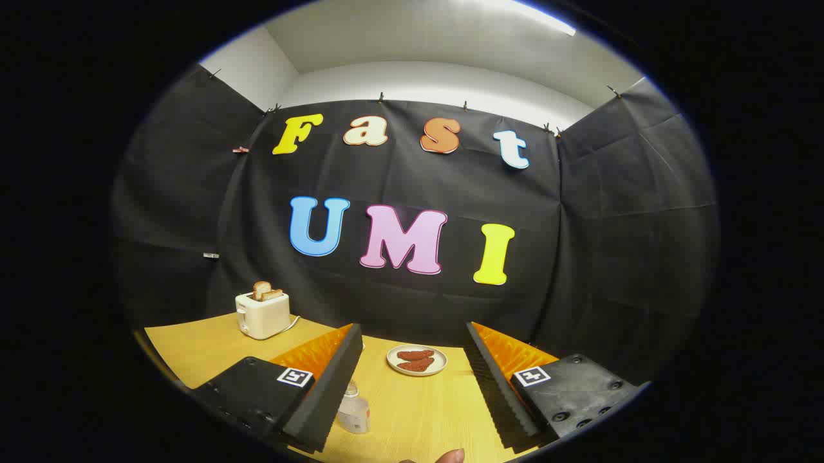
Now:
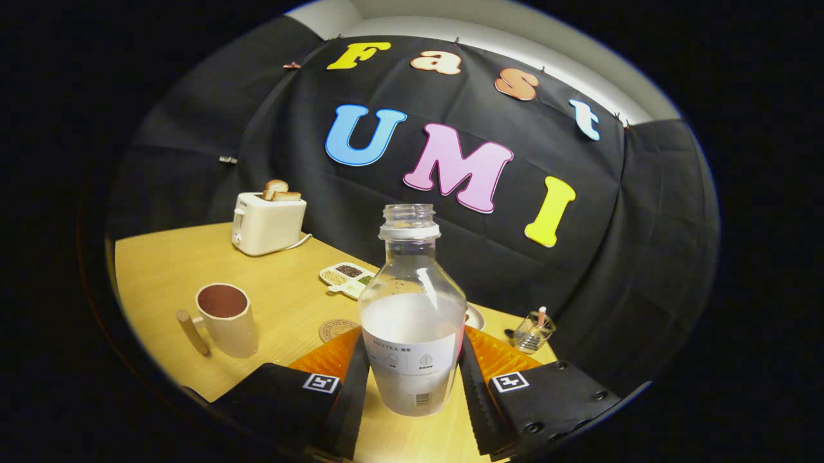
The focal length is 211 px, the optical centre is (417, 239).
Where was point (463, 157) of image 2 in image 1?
[404, 231]
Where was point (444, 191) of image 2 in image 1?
[395, 265]
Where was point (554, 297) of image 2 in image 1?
[523, 325]
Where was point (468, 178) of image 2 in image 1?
[413, 249]
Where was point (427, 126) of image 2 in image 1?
[369, 209]
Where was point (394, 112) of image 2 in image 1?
[339, 200]
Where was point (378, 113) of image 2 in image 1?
[326, 203]
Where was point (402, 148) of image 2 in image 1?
[352, 234]
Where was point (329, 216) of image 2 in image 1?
[309, 300]
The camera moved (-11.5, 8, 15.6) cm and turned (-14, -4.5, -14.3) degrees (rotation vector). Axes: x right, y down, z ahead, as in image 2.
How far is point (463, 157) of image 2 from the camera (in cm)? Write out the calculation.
Same point in image 1: (404, 231)
Lens distortion: too large to triangulate
Depth ≈ 69.4 cm
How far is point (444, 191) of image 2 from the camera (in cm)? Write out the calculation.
Same point in image 1: (395, 265)
Lens distortion: too large to triangulate
Depth ≈ 72.1 cm
